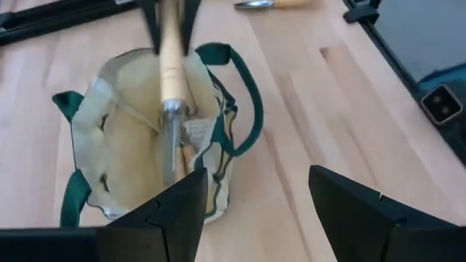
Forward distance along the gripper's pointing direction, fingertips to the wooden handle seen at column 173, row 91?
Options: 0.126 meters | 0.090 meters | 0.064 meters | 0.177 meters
0.064 meters
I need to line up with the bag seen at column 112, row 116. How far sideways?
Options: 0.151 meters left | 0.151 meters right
0.151 meters left
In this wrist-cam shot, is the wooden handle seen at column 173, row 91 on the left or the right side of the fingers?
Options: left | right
left
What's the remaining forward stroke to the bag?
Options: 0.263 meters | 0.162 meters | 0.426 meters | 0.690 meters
0.162 meters
